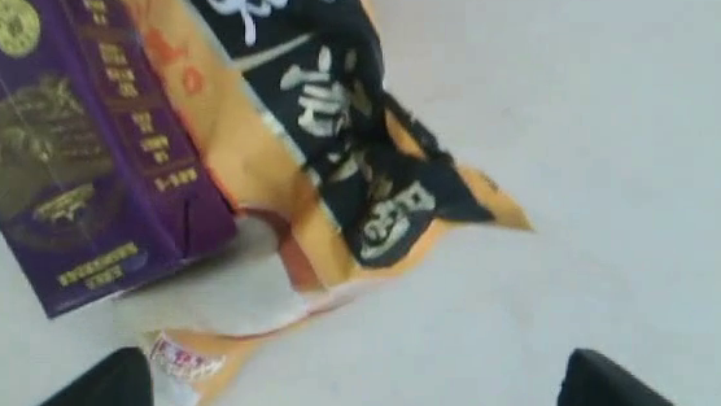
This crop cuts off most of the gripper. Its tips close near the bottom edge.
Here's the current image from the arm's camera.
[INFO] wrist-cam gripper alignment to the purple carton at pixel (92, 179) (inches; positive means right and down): (-2.7, -1.0)
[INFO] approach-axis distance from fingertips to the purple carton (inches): 2.3
